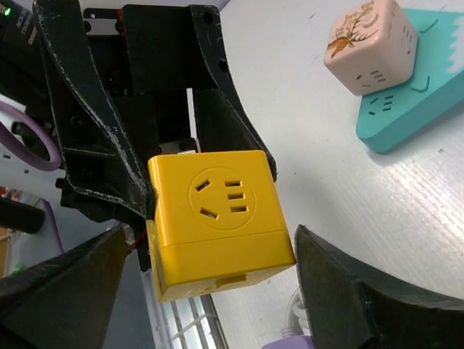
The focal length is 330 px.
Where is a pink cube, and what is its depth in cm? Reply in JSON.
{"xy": [371, 52], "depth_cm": 26.4}
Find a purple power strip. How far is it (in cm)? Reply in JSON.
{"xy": [284, 347], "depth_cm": 28.0}
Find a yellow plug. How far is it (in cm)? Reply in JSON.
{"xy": [218, 236], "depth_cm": 13.8}
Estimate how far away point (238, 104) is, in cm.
19.0
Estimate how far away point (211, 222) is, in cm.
13.9
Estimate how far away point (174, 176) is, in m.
0.143
